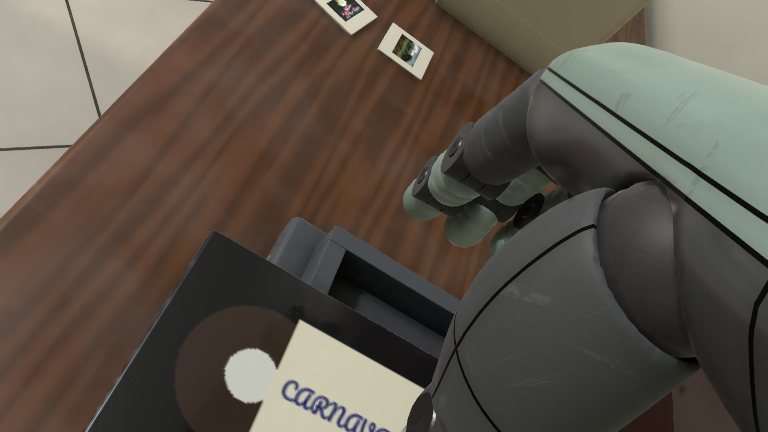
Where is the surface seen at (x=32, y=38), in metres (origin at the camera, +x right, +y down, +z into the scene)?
(-0.768, -0.388, 1.275)

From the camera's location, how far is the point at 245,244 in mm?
374

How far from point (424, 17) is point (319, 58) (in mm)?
165

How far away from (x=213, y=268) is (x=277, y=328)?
0.131ft

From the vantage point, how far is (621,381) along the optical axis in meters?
0.089

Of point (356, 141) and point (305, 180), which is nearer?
point (305, 180)

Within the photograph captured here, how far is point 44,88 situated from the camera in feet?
4.042

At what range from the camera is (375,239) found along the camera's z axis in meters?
0.430

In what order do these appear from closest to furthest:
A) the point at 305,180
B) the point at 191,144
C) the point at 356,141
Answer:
the point at 191,144 < the point at 305,180 < the point at 356,141

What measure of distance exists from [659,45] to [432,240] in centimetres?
62.4

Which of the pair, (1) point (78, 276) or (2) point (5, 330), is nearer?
(2) point (5, 330)

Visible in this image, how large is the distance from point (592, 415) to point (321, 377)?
0.187m

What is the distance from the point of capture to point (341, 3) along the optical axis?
1.780ft

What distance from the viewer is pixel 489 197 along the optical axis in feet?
0.658

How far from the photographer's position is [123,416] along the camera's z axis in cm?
21.8

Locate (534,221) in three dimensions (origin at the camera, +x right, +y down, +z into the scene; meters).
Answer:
(0.026, 0.001, 0.103)

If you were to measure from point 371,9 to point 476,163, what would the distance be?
16.80 inches

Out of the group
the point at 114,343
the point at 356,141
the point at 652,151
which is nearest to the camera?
the point at 652,151

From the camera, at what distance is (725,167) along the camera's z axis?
7.8 cm

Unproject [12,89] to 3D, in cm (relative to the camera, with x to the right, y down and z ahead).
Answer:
(-76.2, -25.9, 119.6)

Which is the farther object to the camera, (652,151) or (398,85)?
(398,85)

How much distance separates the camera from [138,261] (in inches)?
13.17
